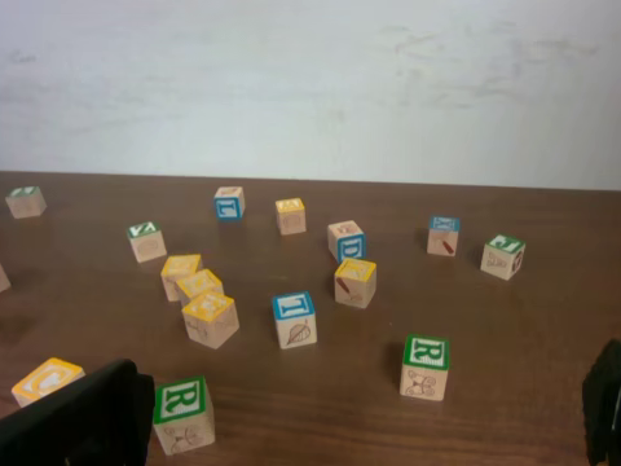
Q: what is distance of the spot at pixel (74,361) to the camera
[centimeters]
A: 34.3
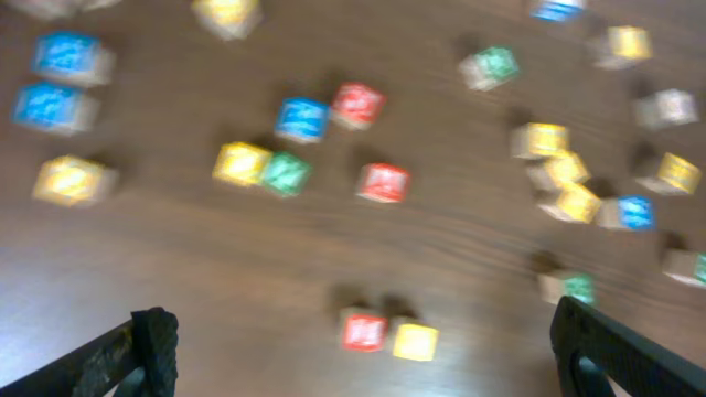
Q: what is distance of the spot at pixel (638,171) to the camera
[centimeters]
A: 41.4
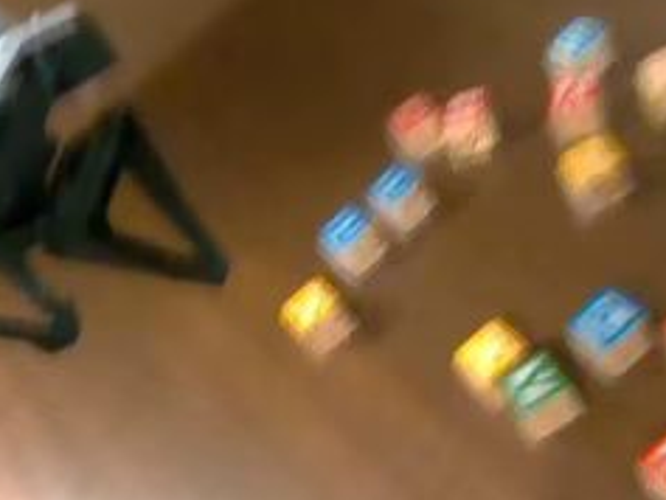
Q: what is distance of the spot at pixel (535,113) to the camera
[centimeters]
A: 65.9
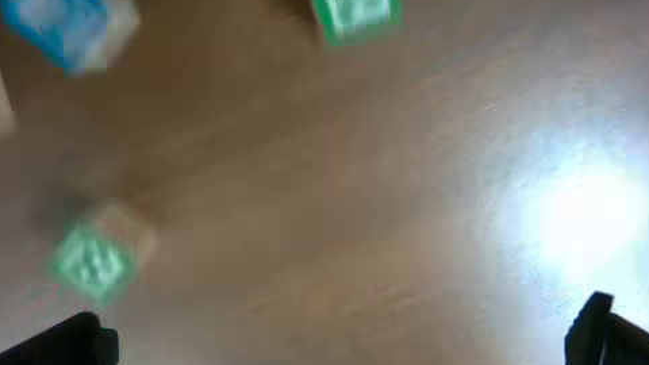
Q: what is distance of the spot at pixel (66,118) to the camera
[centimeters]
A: 20.2
